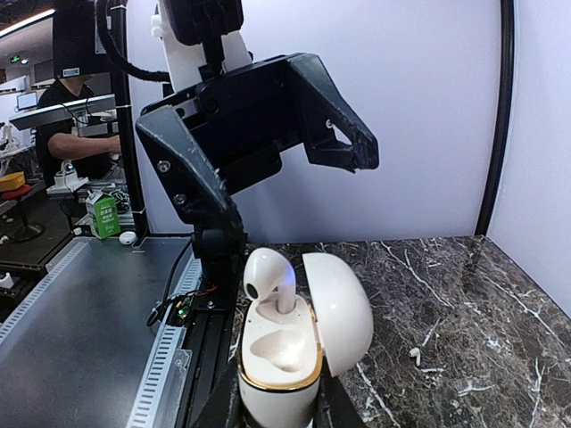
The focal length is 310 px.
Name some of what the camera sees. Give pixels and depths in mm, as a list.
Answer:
- counter (464, 295): 543 mm
- charging case (277, 358): 76 mm

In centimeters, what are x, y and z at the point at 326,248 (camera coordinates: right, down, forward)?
(12.3, 8.3, 74.6)

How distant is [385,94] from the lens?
672 mm

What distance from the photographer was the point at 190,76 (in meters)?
0.161

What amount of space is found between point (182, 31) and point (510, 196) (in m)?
0.902

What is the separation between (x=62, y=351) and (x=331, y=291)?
55.1 centimetres

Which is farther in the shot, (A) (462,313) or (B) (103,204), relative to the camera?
(B) (103,204)

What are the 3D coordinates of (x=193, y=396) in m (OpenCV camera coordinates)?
(-0.119, 0.256, 0.368)

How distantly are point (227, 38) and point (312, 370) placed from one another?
6.60 inches

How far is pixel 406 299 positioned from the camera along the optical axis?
556mm

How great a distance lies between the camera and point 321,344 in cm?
7.8

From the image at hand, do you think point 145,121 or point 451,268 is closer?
point 145,121

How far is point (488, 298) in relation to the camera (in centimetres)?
52.5

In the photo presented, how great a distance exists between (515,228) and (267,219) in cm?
69.3

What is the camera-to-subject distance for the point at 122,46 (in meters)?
0.596

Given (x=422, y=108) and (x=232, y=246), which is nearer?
(x=232, y=246)

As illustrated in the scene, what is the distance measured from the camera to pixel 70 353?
1.329ft

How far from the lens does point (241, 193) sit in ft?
2.500
